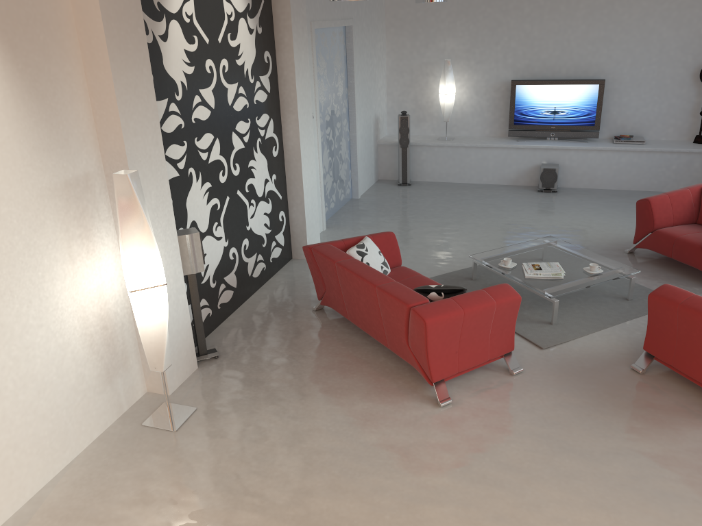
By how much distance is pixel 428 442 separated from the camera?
3.97m

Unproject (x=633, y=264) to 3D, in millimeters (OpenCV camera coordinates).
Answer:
(3039, 11, 6548)

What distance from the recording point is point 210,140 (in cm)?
519

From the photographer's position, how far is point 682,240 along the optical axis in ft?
20.0

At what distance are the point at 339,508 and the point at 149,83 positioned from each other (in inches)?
116

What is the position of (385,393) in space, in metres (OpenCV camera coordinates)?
(0.26, 0.97, 4.50)

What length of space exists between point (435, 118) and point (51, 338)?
25.8 feet

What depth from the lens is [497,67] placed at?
964 centimetres

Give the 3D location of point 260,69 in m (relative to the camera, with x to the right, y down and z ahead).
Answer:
(-0.88, -1.90, 5.95)

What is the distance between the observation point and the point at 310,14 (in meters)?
6.99

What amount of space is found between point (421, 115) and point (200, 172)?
602cm

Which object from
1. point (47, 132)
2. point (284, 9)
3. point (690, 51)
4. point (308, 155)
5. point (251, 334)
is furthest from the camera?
point (690, 51)

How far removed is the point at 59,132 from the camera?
3611mm

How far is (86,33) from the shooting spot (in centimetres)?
365

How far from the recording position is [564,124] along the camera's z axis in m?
9.42

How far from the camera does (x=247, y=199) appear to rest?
19.4 feet

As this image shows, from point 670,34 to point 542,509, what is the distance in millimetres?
7933

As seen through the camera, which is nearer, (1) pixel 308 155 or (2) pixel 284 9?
(2) pixel 284 9

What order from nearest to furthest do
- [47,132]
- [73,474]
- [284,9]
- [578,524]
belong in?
[578,524]
[47,132]
[73,474]
[284,9]

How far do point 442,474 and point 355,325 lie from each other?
2.01 m

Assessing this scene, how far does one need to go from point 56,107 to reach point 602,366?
13.9ft

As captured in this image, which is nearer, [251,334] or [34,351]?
[34,351]

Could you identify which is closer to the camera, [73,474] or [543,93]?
[73,474]
